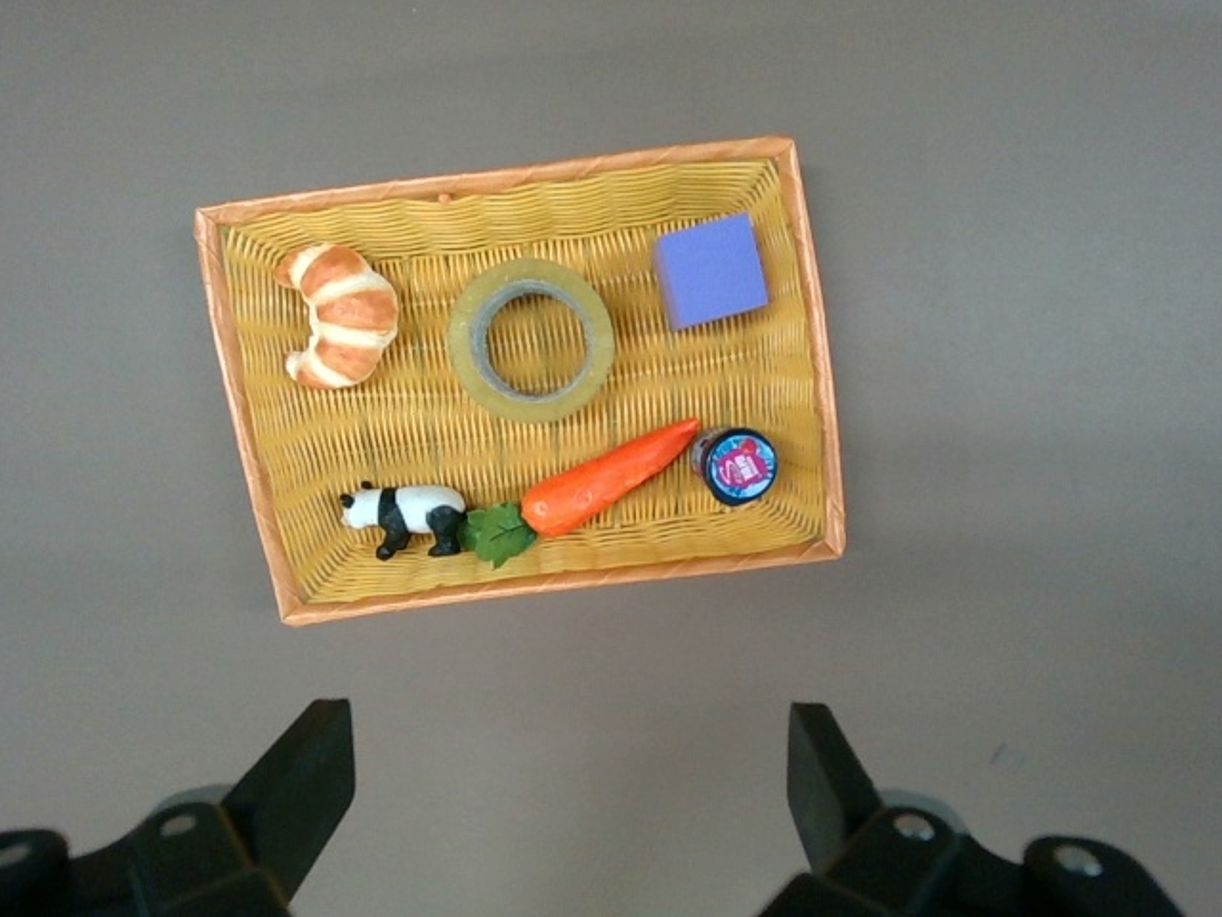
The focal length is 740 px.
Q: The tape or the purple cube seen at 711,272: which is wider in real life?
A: the tape
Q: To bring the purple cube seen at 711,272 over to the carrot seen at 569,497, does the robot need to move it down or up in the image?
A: down
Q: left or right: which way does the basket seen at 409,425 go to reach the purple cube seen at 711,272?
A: right
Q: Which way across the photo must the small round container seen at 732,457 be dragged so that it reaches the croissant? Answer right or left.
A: left
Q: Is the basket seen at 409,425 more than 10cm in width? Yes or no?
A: yes
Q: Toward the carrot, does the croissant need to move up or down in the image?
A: down
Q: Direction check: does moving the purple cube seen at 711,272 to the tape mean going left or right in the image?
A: left
